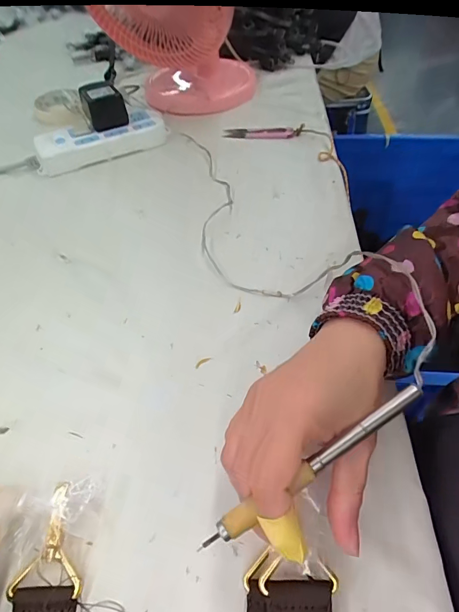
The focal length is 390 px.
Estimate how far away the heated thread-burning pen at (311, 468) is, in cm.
19.6
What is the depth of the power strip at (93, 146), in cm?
56.4
